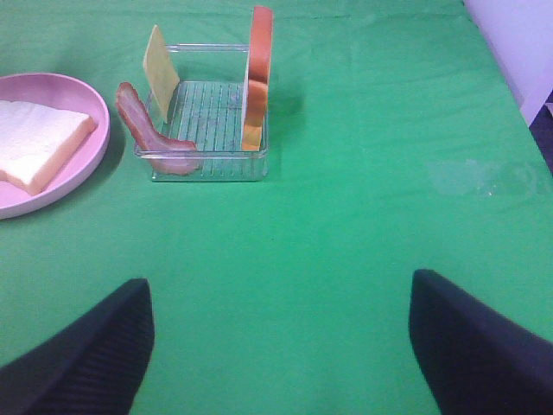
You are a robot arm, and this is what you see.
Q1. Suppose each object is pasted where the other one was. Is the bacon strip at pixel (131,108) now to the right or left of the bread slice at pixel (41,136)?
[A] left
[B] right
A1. A

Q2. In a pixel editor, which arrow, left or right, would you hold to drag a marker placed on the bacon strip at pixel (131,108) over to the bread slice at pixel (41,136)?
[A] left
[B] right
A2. A

